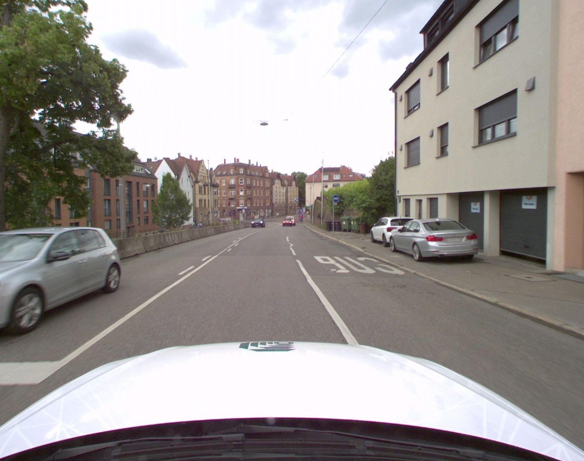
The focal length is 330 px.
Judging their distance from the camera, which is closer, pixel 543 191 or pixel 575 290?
pixel 575 290

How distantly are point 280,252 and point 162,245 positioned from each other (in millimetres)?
8136

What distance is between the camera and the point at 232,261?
11.4 meters

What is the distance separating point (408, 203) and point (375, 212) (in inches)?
169

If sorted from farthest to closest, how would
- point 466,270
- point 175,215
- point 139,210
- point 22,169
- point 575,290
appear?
point 139,210 > point 175,215 > point 22,169 > point 466,270 > point 575,290

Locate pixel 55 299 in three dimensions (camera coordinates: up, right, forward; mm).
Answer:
(-1065, -3687, 4902)

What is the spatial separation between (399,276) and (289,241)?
12.3 m

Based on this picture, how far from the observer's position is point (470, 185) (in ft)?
42.8

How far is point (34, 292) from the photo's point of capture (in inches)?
178

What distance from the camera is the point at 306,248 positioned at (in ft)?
54.5

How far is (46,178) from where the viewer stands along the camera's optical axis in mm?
13703

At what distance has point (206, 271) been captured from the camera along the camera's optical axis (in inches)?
367

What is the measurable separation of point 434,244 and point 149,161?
2872 inches

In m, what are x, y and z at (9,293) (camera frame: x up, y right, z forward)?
(-0.86, -3.89, 4.27)

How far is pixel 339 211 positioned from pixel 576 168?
1008 inches

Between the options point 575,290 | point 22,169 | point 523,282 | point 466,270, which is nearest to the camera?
point 575,290

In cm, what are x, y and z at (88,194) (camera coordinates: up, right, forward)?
(173, -992, 1523)

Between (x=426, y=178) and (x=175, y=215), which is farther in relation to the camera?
(x=175, y=215)

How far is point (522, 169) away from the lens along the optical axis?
403 inches

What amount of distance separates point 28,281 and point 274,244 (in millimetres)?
13977

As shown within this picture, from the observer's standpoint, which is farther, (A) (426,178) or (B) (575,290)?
(A) (426,178)

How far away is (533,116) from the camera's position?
974 cm

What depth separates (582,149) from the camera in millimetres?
8507
